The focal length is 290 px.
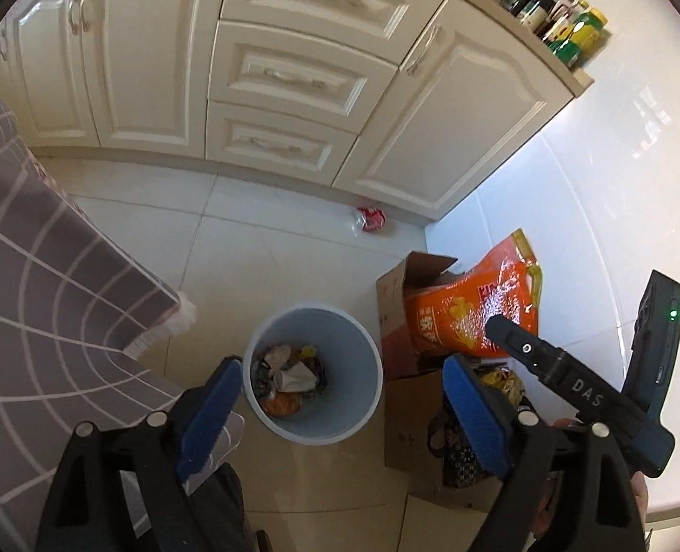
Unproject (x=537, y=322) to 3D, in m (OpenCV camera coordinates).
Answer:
(0.454, 0.103, 0.537)

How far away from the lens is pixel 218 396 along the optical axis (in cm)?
8.8

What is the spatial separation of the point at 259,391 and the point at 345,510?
40.8 cm

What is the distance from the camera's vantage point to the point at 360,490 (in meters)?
0.60

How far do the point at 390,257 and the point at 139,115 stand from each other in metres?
0.92

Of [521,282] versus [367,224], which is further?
[367,224]

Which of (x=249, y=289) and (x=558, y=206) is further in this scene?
(x=249, y=289)

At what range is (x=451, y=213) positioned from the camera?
3.010 ft

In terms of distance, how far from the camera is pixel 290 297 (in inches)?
30.20

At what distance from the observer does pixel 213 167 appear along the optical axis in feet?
2.60

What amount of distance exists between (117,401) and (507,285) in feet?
2.26

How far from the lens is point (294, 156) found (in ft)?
2.48

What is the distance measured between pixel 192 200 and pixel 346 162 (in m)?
0.47

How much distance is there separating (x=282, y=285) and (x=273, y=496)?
1.851ft

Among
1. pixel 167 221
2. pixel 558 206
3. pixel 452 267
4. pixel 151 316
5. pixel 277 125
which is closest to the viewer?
pixel 151 316

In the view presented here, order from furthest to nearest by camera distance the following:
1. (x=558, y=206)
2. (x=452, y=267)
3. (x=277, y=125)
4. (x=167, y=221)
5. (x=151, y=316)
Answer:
1. (x=452, y=267)
2. (x=167, y=221)
3. (x=277, y=125)
4. (x=558, y=206)
5. (x=151, y=316)

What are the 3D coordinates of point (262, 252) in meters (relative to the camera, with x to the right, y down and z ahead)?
(-0.220, -0.068, 0.788)

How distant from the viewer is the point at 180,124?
615 millimetres

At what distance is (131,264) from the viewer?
5.97 inches

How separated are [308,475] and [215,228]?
715mm

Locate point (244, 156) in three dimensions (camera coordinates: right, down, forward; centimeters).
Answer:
(-27.7, -35.0, 75.0)

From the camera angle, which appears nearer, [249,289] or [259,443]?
[259,443]

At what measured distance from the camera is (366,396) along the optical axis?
502mm
